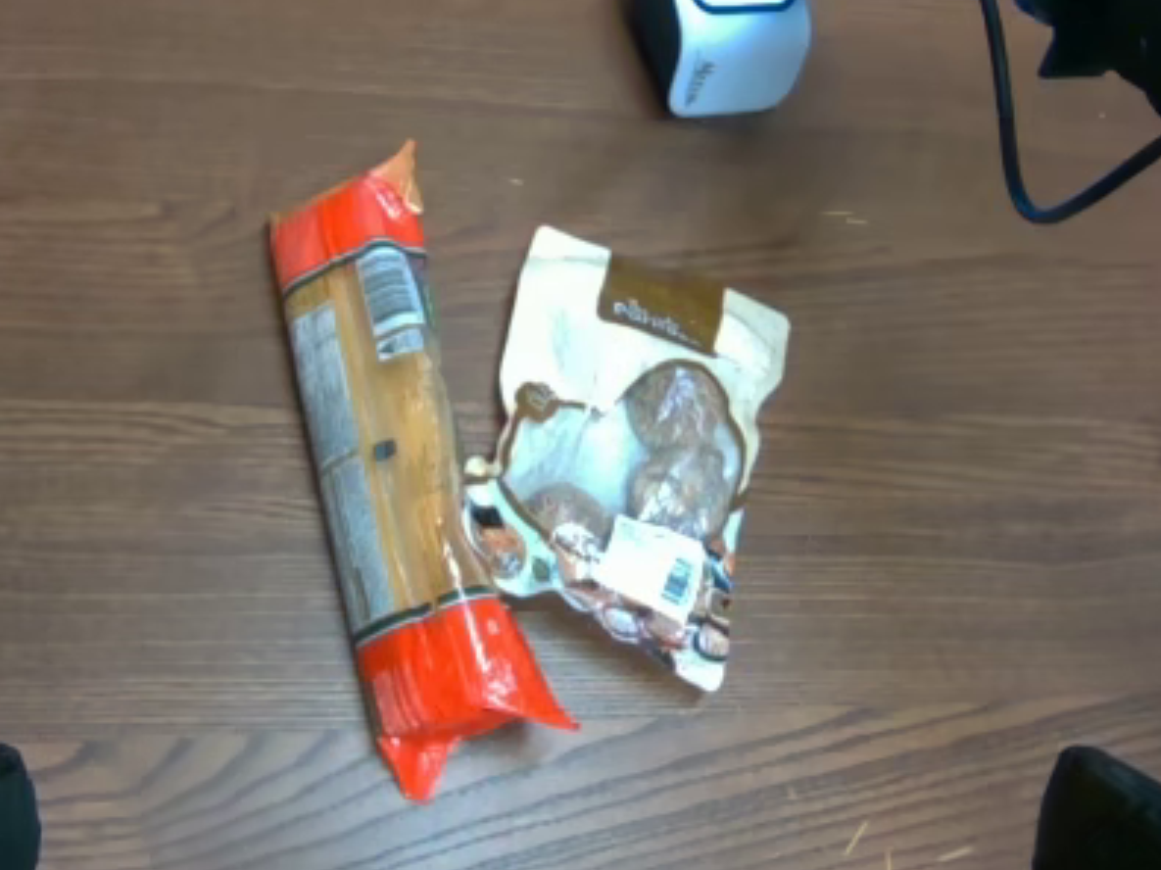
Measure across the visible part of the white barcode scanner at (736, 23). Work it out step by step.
Real span: about 11.1 cm
Edges: (633, 23), (809, 23)
Span in pixels = 809 - 633 = 176 px
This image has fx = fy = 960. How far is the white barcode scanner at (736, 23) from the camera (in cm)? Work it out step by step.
Depth = focal length * real span / span in pixels = 960 * 11.1 / 176 = 60.5 cm
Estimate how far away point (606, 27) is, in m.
0.632
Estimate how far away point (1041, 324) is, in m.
0.596
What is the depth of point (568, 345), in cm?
49.9
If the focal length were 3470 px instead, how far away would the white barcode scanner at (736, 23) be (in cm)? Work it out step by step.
Depth = focal length * real span / span in pixels = 3470 * 11.1 / 176 = 218.8 cm
